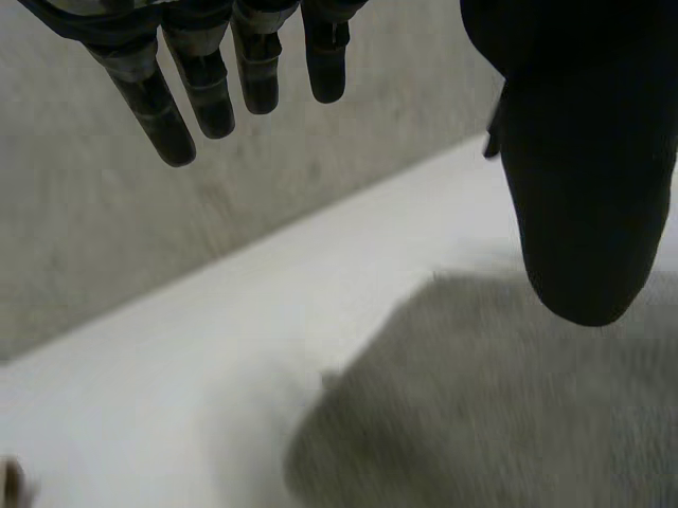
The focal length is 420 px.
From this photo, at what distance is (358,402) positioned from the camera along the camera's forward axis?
0.291 meters

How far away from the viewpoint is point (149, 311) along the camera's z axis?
576 millimetres

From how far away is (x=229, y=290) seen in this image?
0.553 meters

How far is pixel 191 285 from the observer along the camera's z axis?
61.9cm

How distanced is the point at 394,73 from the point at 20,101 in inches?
22.97

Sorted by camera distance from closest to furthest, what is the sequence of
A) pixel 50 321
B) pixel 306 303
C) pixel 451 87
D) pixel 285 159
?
pixel 306 303, pixel 50 321, pixel 285 159, pixel 451 87

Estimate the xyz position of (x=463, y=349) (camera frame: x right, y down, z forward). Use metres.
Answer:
(0.091, 0.068, 0.306)

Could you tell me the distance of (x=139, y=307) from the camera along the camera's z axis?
1.974 ft

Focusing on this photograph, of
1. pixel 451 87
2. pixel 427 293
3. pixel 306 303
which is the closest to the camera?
pixel 427 293

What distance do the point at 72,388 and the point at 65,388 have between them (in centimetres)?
1.3

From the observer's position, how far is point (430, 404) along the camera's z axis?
27.0cm

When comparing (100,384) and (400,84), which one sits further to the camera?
(400,84)

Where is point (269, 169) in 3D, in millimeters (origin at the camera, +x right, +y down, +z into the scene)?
(-118, -147, 697)

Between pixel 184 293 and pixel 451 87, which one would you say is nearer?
pixel 184 293

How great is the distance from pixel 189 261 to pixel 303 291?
0.276 metres

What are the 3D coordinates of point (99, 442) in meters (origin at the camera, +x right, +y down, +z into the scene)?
(-0.199, 0.154, 0.341)

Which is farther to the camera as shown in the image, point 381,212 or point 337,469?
point 381,212

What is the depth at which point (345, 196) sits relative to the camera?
0.779 metres

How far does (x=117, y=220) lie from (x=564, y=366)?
58.9cm

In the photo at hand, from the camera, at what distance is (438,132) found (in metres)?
0.856

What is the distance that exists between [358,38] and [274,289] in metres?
0.488

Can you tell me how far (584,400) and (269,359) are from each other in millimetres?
246

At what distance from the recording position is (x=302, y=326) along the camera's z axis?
40.8 cm
